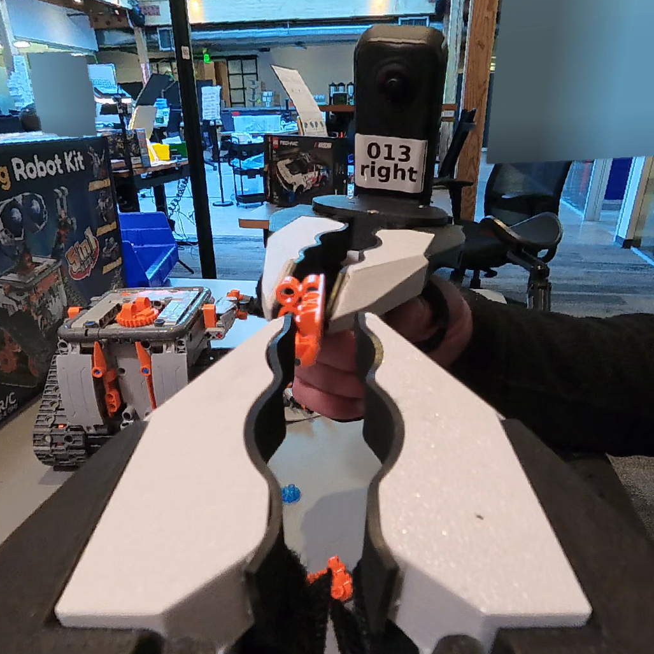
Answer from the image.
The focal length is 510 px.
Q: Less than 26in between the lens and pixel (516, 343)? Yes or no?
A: yes
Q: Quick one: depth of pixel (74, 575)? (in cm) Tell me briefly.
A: Pixel (74, 575) is at a depth of 6.5cm.
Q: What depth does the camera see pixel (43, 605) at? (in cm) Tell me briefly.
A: Pixel (43, 605) sits 6.1cm from the camera.
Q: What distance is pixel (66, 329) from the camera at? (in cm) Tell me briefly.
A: The distance between the lens and pixel (66, 329) is 34.4cm.
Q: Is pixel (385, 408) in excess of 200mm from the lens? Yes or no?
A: no
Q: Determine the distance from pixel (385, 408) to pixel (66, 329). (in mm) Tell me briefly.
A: The Euclidean distance from pixel (385, 408) to pixel (66, 329) measures 309mm.
